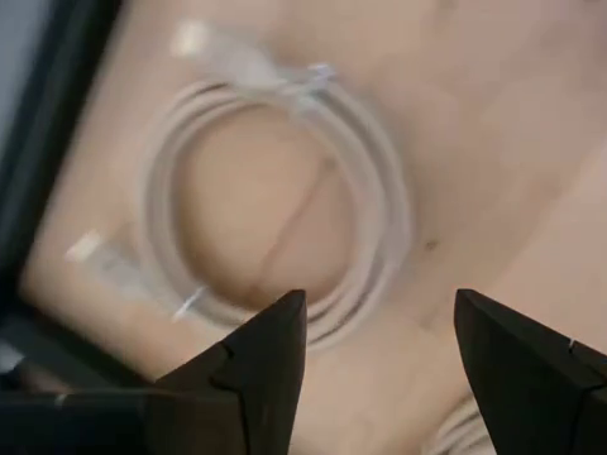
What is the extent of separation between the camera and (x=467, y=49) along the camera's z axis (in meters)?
0.158

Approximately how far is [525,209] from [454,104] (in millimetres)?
53

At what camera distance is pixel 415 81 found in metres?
0.166

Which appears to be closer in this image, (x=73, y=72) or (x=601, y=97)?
(x=601, y=97)

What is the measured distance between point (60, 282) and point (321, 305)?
150 mm

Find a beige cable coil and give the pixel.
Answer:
[276,204]

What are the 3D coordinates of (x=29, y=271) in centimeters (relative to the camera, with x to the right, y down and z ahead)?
(-15.4, 2.5, 24.4)

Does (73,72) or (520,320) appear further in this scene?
(73,72)

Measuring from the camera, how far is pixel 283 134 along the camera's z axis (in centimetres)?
18.7

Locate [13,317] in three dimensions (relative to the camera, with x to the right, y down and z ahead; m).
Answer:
(-0.152, 0.048, 0.228)

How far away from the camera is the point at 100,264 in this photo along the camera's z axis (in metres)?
0.230

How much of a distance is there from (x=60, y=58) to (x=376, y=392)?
213 millimetres

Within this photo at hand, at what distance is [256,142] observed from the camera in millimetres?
191

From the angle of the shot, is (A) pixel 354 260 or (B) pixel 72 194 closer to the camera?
(A) pixel 354 260

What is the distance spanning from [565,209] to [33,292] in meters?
0.278

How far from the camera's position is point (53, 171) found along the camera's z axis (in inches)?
8.57

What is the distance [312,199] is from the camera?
7.46 inches

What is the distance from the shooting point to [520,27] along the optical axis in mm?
151
